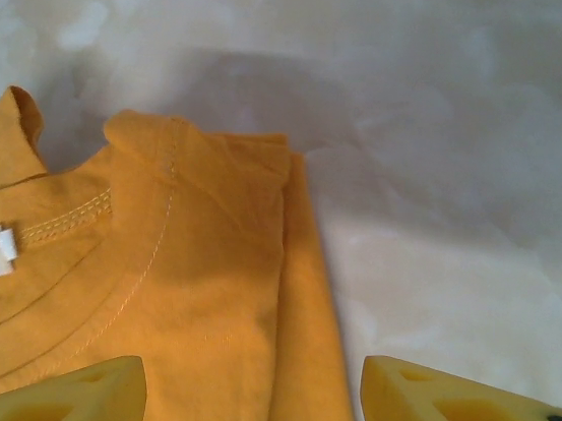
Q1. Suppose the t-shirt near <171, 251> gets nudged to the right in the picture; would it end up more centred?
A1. yes

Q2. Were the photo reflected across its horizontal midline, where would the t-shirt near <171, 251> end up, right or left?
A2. left

